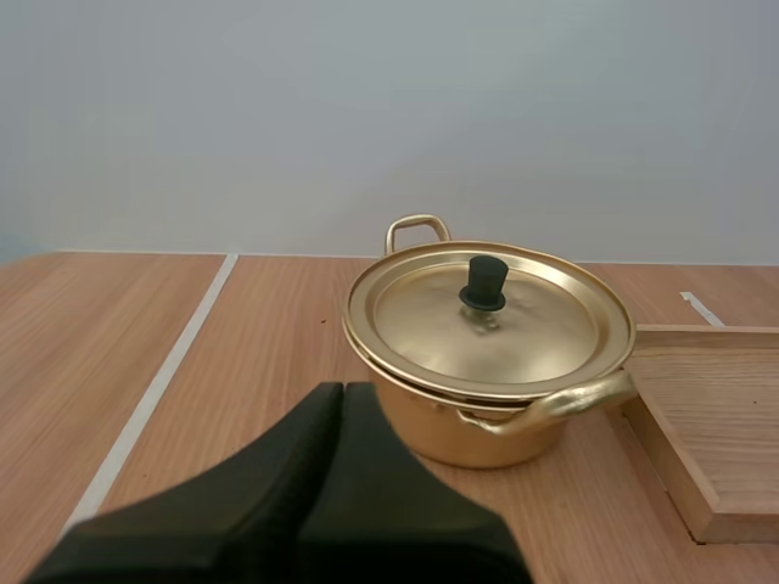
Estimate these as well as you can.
The black knob measures 2.1 cm across.
From one end to the other, the black knob is roughly 3.2 cm.
The z-distance from the camera to the black knob is 27.2 cm.
The gold pot sits 24.2 cm from the camera.
